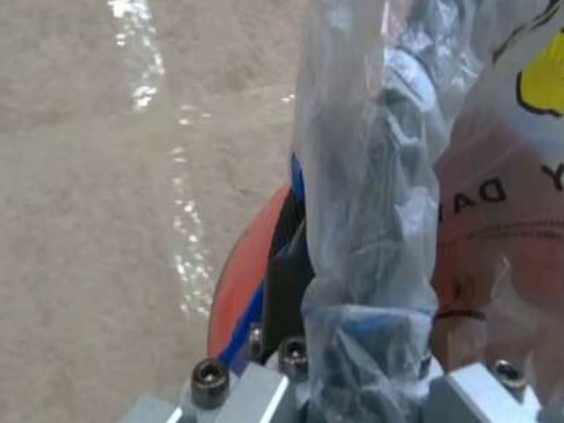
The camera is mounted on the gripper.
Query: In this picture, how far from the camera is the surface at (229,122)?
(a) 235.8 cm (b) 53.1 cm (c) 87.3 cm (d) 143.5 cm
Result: b
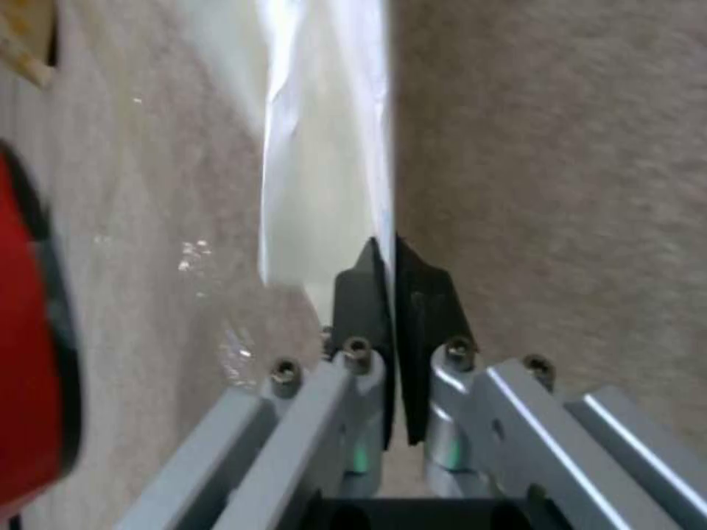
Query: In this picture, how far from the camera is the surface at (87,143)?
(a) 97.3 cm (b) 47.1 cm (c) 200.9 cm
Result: b
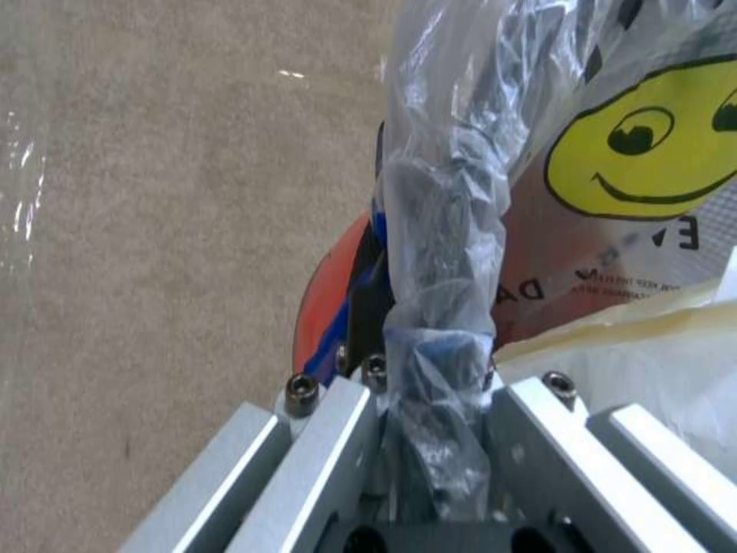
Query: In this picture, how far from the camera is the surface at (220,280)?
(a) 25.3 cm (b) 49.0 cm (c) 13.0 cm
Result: b
